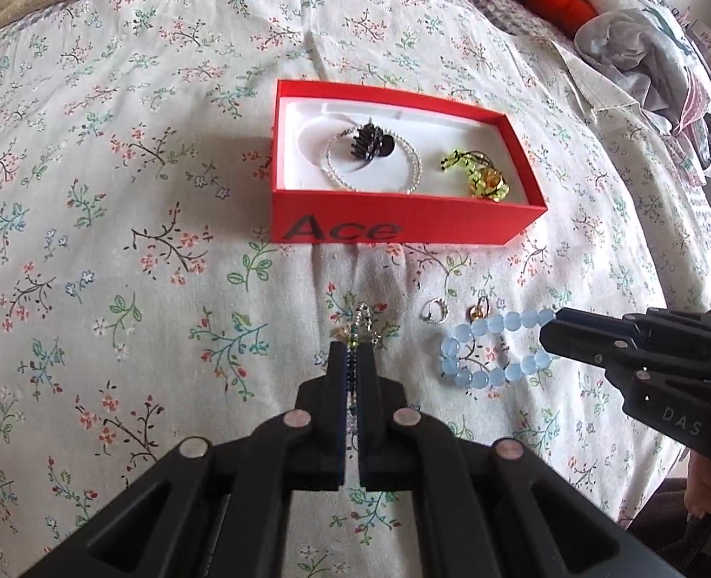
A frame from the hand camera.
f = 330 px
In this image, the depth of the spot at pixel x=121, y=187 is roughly 7.2 inches.
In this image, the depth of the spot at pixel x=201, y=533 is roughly 2.0 inches.
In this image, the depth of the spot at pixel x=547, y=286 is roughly 9.7 inches.
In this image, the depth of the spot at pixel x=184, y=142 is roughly 8.1 inches.
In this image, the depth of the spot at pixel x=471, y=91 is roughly 12.2 inches.
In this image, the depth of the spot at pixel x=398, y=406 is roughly 3.5 inches.
